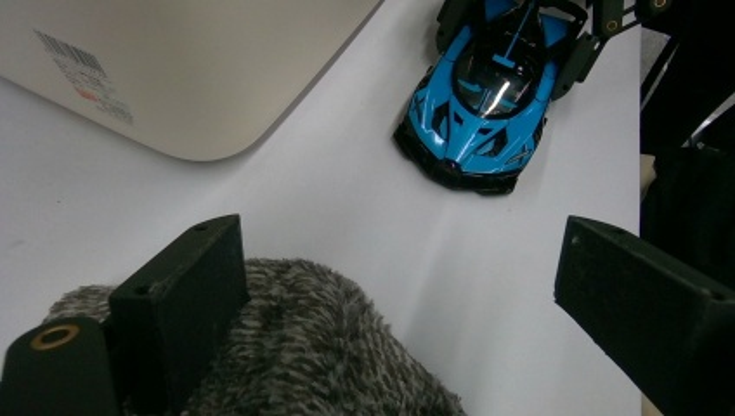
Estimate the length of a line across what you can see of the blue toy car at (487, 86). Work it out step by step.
Real size: about 6.3 cm
Edge pixels: (432, 66), (546, 108)
Size in the image = sqrt((546 - 432)^2 + (108 - 66)^2) = 121 px
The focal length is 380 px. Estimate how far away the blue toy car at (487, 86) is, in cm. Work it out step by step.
Distance = focal length * real size / size in the image = 380 * 6.3 / 121 = 19.8 cm
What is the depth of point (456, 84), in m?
0.195
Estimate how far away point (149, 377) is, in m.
0.062
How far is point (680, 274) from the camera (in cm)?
6.6
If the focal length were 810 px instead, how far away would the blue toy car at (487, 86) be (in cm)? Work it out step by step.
Distance = focal length * real size / size in the image = 810 * 6.3 / 121 = 42.2 cm
